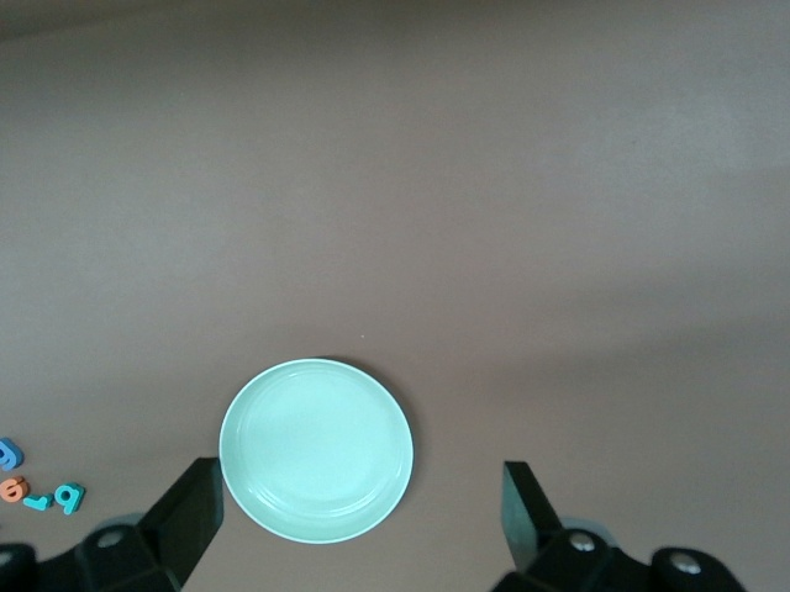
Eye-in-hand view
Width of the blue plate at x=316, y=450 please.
Approximately 7.9 in
